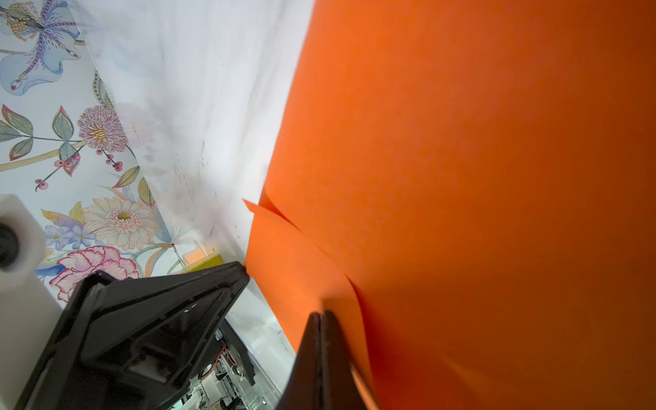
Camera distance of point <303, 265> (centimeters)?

9.4

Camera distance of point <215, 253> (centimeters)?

22.0

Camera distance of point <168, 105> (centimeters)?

15.7

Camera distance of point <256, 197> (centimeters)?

10.6

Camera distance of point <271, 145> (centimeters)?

8.1

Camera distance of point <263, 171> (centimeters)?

9.1

